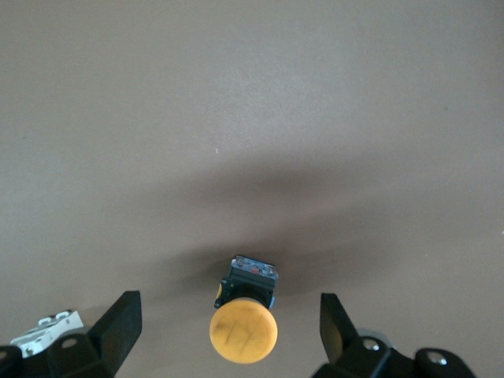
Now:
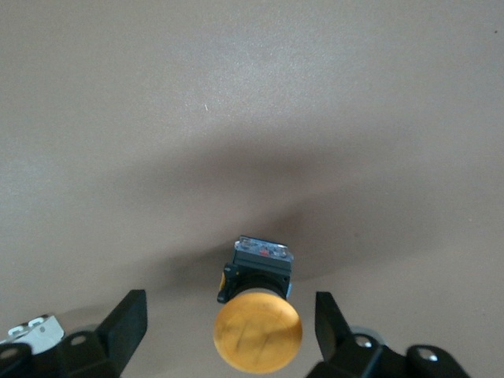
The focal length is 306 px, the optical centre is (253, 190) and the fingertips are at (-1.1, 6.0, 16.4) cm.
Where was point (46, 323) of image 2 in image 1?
[70, 316]
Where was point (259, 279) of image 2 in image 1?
[248, 290]
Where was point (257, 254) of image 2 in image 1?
[248, 271]
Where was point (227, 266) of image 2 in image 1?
[224, 279]
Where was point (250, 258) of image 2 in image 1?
[243, 274]
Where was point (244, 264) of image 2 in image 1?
[238, 278]
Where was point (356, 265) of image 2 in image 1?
[330, 284]
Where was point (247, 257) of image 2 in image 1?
[241, 273]
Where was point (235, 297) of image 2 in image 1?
[228, 302]
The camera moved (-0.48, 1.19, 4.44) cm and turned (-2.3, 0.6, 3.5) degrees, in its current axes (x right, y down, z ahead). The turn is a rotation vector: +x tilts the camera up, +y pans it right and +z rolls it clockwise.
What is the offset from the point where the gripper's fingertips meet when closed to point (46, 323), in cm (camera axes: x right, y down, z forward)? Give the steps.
In image 1: (70, 316)
Lens distortion: small
Without the rotation = (70, 316) rotated by (2.3, -0.6, -3.5) degrees = (76, 313)
Parallax in x = 76 - 46 = 30 px
Pixels from centre = 76 - 253 = -177 px
Depth = (focal length × move right - pixels from centre × move ahead) / parallax = (306 × (-0.48) - (-177) × 4.44) / 30 = (-146.88 - (-785.88)) / 30 = 639 / 30 = 21.3 cm
Right of the camera ≈ -14.7 cm
Down from the camera ≈ 9.4 cm
From the fingertips = (right, down, depth) - fingertips = (-14.7, 9.4, 21.3) - (-1.1, 6.0, 16.4) = (-13.6, 3.4, 4.9) cm
Between the fingers? no
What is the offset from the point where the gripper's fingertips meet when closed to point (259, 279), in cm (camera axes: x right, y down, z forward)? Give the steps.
In image 1: (248, 290)
Lens distortion: small
Without the rotation = (248, 290) rotated by (2.3, -0.6, -3.5) degrees = (251, 277)
Parallax in x = 251 - 259 = -8 px, too small to triangulate
Depth by eye ≈ 15.6 cm
Right of the camera = (x - centre x) × depth / focal length = (259 - 253) × 15.6 / 306 = 0.3 cm
Down from the camera = (y - centre y) × depth / focal length = (279 - 190) × 15.6 / 306 = 4.5 cm
From the fingertips = (right, down, depth) - fingertips = (0.3, 4.5, 15.6) - (-1.1, 6.0, 16.4) = (1.4, -1.5, -0.8) cm
Between the fingers? maybe
